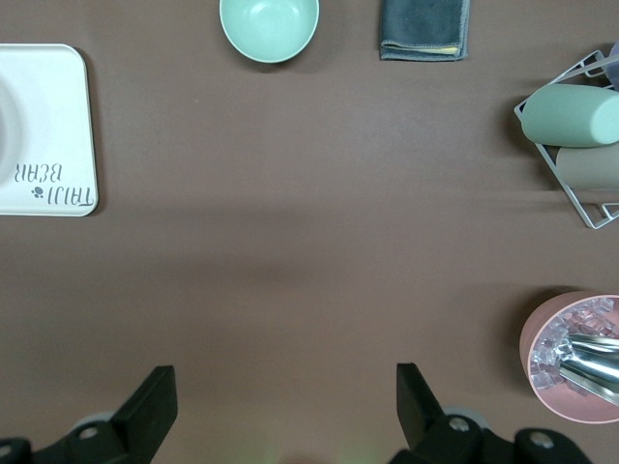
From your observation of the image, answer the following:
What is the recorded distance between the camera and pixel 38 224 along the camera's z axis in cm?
63.5

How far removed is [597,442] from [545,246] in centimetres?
36.0

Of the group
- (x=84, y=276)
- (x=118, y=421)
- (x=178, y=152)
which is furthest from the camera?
(x=84, y=276)

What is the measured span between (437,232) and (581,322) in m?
0.258

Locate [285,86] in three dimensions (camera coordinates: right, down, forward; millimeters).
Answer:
(-40, -224, 568)

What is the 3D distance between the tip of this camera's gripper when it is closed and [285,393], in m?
0.545

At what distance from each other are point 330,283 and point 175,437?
1.371 feet

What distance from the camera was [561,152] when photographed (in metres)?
0.506

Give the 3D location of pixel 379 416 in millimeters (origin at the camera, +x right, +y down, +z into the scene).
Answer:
(119, 321, 654)

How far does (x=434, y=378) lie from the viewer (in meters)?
0.635

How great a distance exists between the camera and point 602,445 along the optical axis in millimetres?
635

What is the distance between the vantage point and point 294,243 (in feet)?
2.004

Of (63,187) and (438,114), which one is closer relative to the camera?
(438,114)

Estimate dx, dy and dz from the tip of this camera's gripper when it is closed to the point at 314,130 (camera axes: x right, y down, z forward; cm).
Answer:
(1.5, -21.9, 41.3)

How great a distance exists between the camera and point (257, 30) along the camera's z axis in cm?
54.7

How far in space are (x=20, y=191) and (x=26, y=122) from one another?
0.116 m

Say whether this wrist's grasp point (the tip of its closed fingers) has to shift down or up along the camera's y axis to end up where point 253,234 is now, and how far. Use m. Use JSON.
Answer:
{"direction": "up", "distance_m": 0.058}

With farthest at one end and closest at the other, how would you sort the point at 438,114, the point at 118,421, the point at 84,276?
1. the point at 84,276
2. the point at 438,114
3. the point at 118,421

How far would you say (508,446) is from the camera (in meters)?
0.102

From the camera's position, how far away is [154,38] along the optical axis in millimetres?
569

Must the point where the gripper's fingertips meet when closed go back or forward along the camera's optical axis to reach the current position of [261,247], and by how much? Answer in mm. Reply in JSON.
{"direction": "forward", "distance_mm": 452}

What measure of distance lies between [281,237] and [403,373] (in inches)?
18.91

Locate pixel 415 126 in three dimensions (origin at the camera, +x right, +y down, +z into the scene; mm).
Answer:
(157, -163, 566)

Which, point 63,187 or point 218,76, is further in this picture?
point 63,187

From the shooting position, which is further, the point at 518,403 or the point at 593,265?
the point at 518,403

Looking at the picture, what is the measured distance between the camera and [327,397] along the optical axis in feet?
2.148

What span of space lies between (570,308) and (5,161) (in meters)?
0.933
